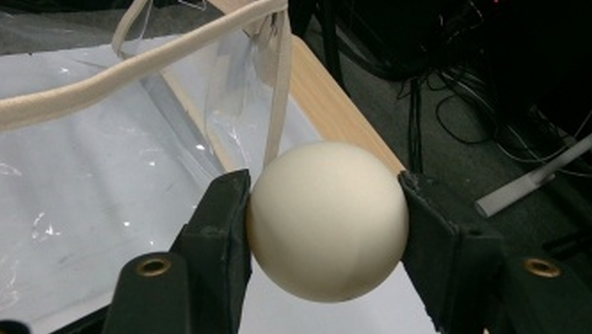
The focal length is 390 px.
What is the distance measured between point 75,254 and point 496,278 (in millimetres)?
310

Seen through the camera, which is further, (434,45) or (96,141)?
(434,45)

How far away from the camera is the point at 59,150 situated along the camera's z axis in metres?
0.34

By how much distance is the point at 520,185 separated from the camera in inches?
56.88

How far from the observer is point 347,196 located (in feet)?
0.27

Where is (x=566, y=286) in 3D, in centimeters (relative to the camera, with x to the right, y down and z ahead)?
(4.3, 1.9, 6.2)

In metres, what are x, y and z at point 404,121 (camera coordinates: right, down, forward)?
(0.421, -0.175, 1.512)

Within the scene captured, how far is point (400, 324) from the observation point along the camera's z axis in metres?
0.34

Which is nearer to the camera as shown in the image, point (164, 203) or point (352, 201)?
point (352, 201)

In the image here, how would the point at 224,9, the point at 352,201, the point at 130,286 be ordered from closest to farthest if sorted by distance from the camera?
the point at 130,286 → the point at 352,201 → the point at 224,9

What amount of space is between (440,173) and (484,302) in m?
1.42

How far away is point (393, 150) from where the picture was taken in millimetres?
1406

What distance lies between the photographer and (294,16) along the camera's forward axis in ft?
4.93

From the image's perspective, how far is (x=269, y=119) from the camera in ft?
0.93

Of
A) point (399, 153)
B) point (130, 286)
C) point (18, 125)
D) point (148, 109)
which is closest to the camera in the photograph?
point (130, 286)

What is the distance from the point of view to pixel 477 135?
5.175ft

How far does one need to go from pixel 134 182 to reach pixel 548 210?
155.2cm

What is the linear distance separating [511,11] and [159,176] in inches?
64.76

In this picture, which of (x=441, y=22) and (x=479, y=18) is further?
(x=479, y=18)

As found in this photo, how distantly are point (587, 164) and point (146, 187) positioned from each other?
169.4 cm

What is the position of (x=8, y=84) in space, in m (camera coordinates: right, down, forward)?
(-0.272, -0.078, 0.363)

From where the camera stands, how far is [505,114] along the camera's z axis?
4.980 feet

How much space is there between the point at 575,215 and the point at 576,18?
2.370ft
